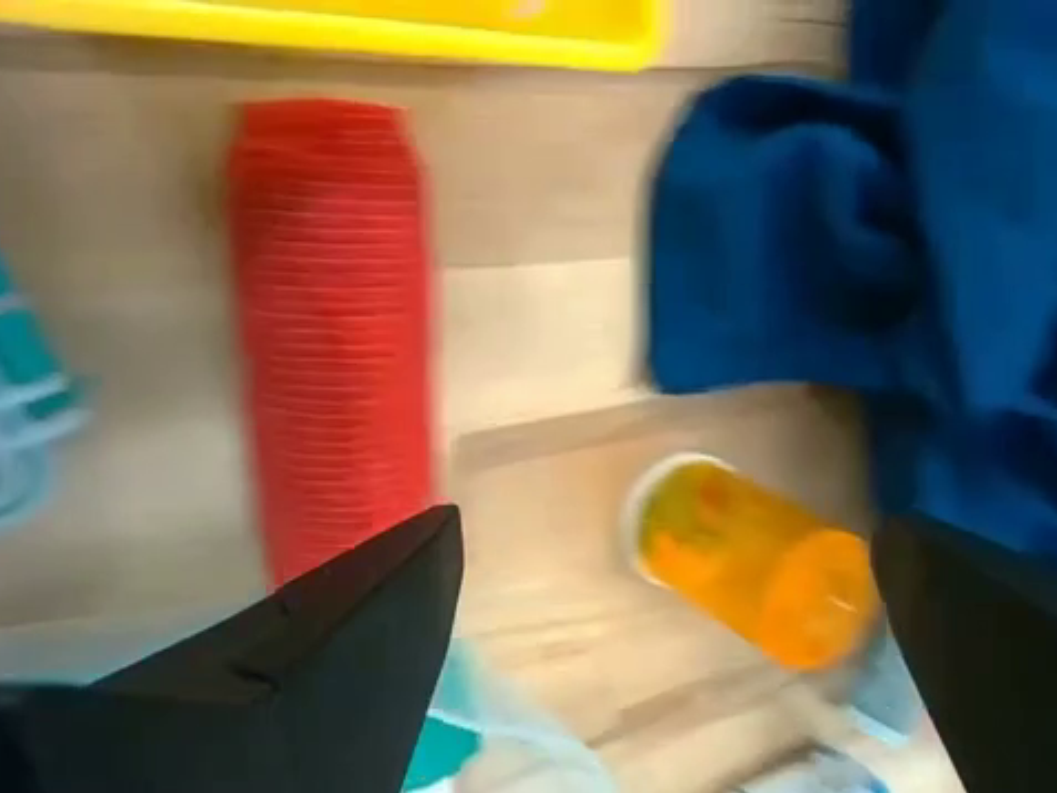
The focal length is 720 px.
Query: width of the orange bottle? Reply in plain English.
Result: Best guess: 0.037 m.
Query: Quick check: how far is the orange bottle near (727, 543) from the garment near (984, 233)? Reply in plain English.
Result: Roughly 0.107 m in a straight line.
Query: What would a ruler say the orange bottle is, lengthwise? Reply in plain English.
Result: I'd guess 0.080 m.
Query: distance from camera to the garment? Reply in plain English.
Result: It's about 0.189 m away.
